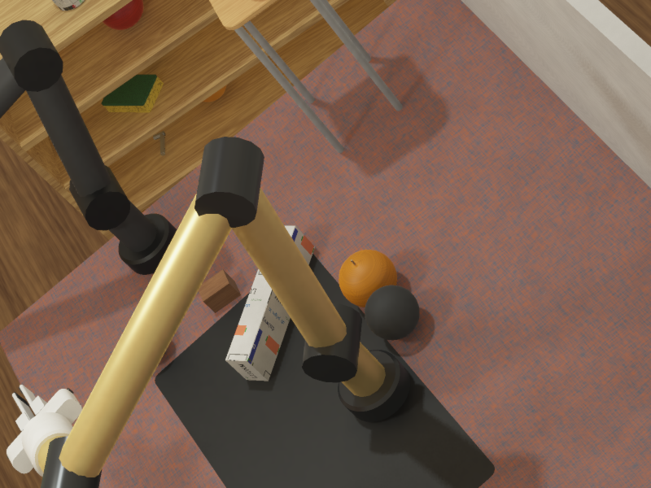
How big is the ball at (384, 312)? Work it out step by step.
Actual size ≈ 6.5 cm
Endpoints: (364, 312), (419, 312)
Size in the image = 419 - 364 = 55 px
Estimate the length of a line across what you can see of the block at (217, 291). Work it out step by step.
Actual size ≈ 4.9 cm
Endpoints: (203, 302), (234, 280)
Size in the image = √((234 - 203)² + (302 - 280)²) = 38 px
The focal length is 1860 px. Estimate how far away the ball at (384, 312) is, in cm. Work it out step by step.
Distance = focal length · actual size / size in the image = 1860 · 6.5 / 55 = 219.8 cm
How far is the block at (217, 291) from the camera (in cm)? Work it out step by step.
Distance = focal length · actual size / size in the image = 1860 · 4.9 / 38 = 239.8 cm
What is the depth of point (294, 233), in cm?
238.2
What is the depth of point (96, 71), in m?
3.22
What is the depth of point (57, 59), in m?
2.27
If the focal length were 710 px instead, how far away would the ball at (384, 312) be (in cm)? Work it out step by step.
Distance = focal length · actual size / size in the image = 710 · 6.5 / 55 = 83.9 cm
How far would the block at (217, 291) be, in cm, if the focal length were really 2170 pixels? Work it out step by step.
Distance = focal length · actual size / size in the image = 2170 · 4.9 / 38 = 279.8 cm
